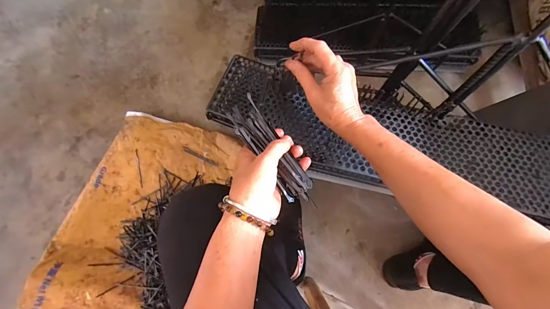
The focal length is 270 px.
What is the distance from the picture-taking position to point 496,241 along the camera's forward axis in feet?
0.823

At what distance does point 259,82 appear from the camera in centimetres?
55.5

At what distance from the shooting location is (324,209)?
757mm

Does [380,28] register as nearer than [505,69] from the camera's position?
Yes

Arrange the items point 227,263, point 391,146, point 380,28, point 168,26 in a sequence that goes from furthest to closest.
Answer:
point 168,26 → point 380,28 → point 391,146 → point 227,263

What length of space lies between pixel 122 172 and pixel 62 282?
29.3cm

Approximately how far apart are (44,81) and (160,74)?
0.371 meters

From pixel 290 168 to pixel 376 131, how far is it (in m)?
0.116

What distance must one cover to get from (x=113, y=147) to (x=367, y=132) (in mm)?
713

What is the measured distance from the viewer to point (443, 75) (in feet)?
2.610

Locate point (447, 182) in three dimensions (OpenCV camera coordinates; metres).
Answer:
(0.182, 0.030, 0.288)

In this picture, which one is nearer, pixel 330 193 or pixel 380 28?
pixel 380 28

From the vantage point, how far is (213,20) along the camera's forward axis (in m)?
0.909

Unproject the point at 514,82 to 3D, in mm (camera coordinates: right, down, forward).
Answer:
(694, -210, 787)

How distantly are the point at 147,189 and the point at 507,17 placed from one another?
1221 mm

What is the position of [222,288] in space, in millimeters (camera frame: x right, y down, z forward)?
(-50, 127, 257)

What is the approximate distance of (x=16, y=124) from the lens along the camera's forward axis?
83.8 cm

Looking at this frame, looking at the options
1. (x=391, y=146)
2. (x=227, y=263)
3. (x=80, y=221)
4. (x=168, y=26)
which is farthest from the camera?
(x=168, y=26)

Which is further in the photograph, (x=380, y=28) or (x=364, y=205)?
(x=364, y=205)

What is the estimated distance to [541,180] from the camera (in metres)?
0.423

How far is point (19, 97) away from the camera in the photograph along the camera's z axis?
0.850 m

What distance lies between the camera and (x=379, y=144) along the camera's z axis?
1.079 ft

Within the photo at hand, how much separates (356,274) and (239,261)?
21.46 inches
